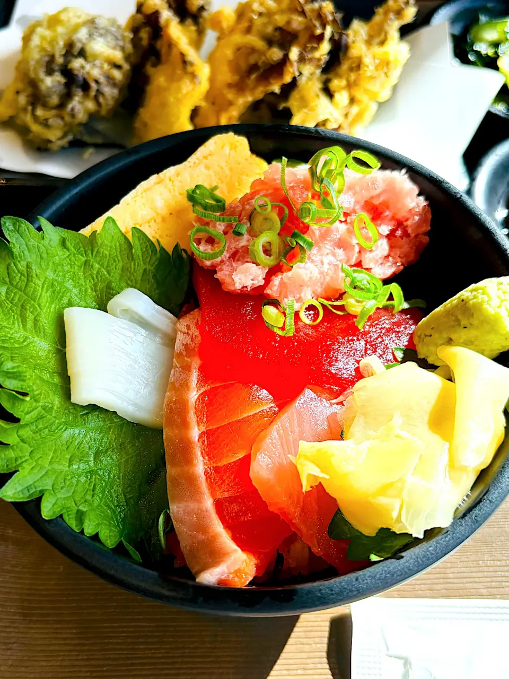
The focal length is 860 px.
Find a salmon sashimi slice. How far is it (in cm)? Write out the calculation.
Pixel: (216, 468)
Edge pixels: (192, 312), (235, 584)
Span in pixels = sqrt((235 - 192)^2 + (584 - 312)^2) = 275 px
Actual span: about 7.3 cm
Distance = focal length * actual span / span in pixels = 860 * 7.3 / 275 = 22.8 cm
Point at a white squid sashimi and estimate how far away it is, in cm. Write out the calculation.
Pixel: (121, 356)
Edge pixels: (111, 300), (134, 421)
Span in pixels = sqrt((134 - 111)^2 + (421 - 300)^2) = 123 px
Actual span: about 3.5 cm
Distance = focal length * actual span / span in pixels = 860 * 3.5 / 123 = 24.5 cm
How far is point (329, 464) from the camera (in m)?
0.208
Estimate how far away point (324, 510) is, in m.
0.221
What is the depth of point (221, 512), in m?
0.225
